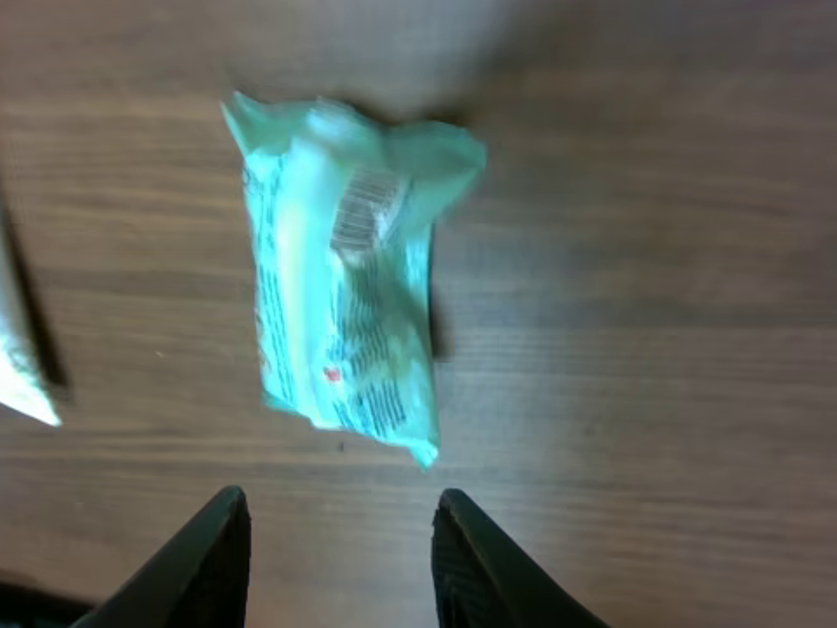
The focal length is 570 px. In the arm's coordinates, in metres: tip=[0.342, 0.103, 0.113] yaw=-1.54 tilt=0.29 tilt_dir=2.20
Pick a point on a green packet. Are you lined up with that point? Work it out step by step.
Green packet: at (353, 182)
Spot straight below the gripper: (420, 238)
Error right in the image ≈ -0.020 m
Error up in the image ≈ 0.022 m
Image right, in the arm's axes = (cos(yaw), sin(yaw)) = (cos(-1.54), sin(-1.54)) = (0.031, -1.000)
Image up, in the arm's axes = (-sin(yaw), cos(yaw)) = (1.000, 0.031)
Move = error right × image right + error up × image up = -0.020 × (0.031, -1.000) + 0.022 × (1.000, 0.031) = (0.021, 0.021) m
New position = tip + move = (0.342, 0.103) + (0.021, 0.021) = (0.363, 0.124) m
Length of the move = √(0.021² + 0.021²) = 0.030 m
Lined up (within 0.02 m)? 0.030 ≥ 0.02, so no
